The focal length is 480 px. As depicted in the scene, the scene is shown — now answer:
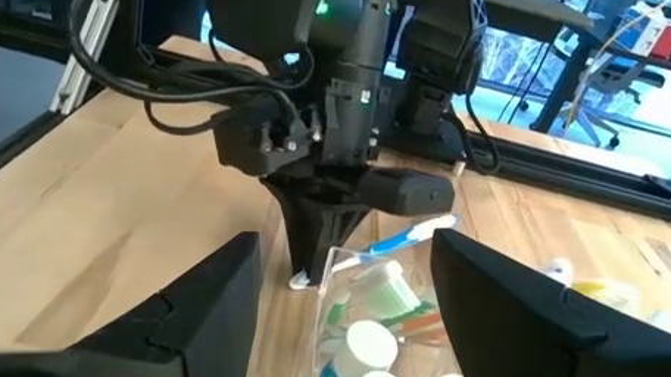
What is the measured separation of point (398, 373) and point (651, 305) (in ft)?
1.17

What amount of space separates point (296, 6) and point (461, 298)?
177 millimetres

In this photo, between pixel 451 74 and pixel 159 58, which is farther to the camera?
pixel 159 58

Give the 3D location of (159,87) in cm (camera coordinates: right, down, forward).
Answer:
(-20.5, -11.8, 53.9)

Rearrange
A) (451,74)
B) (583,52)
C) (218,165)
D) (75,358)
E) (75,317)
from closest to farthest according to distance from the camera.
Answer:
(75,358)
(75,317)
(218,165)
(451,74)
(583,52)

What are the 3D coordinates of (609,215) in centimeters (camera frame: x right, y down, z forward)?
(31.8, 3.1, 57.2)

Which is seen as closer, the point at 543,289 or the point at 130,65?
the point at 543,289

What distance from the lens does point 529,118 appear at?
311.2 centimetres

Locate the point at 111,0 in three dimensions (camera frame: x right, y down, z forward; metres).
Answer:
(-0.236, -0.197, 0.476)

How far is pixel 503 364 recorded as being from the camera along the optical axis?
79 millimetres

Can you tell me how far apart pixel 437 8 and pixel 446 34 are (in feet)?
0.09

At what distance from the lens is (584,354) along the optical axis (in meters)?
0.06

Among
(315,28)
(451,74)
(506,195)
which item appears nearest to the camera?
(315,28)

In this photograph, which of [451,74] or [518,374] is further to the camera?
[451,74]

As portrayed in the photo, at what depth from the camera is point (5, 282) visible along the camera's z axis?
11.18 inches

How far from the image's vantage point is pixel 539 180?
0.58 metres

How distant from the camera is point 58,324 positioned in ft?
0.89

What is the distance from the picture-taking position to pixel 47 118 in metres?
0.43

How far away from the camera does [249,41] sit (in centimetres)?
24.0

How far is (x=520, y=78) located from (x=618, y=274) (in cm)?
305.7

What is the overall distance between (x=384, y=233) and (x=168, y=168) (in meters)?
0.20

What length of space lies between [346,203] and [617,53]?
218.1 centimetres

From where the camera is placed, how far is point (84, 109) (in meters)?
0.46
